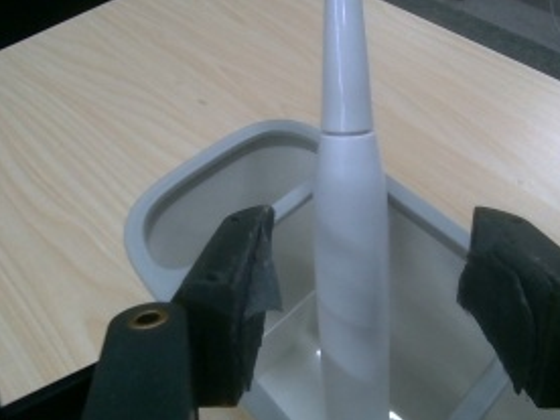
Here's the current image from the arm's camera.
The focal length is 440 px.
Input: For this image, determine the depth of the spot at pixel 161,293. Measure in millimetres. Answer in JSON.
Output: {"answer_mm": 122}
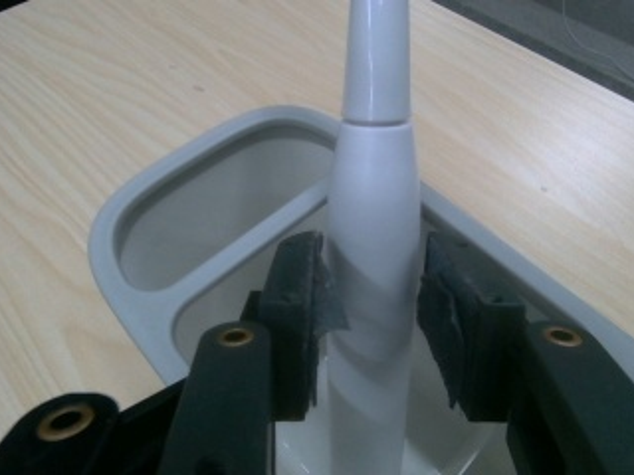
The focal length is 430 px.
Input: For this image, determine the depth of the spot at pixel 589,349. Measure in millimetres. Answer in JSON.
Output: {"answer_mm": 63}
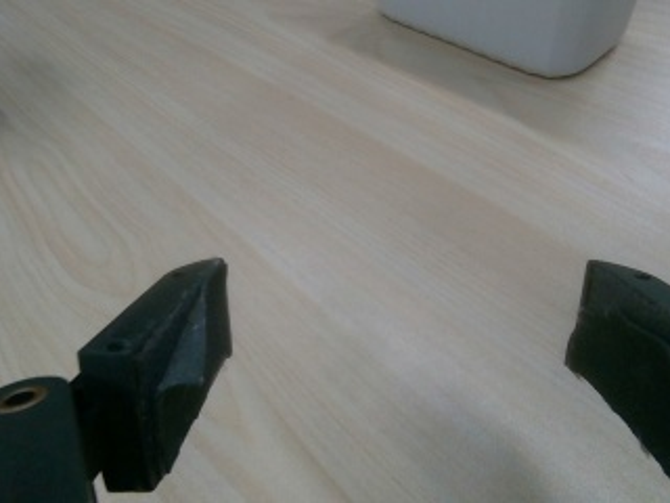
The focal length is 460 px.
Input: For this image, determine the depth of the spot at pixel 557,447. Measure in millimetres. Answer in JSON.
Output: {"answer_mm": 129}
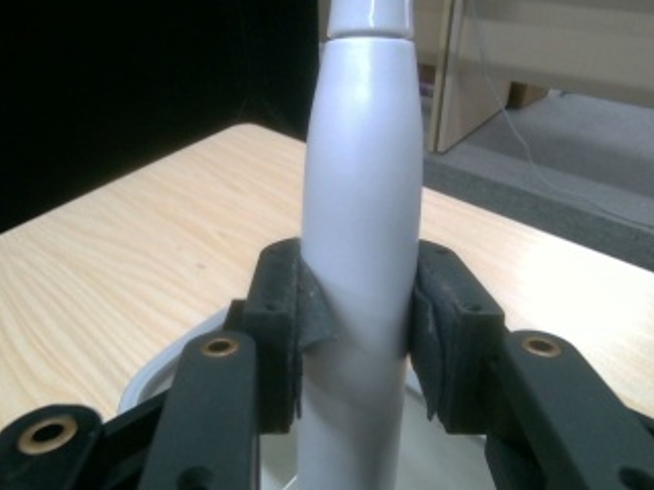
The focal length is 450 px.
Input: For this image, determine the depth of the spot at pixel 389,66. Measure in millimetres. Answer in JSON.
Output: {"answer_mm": 84}
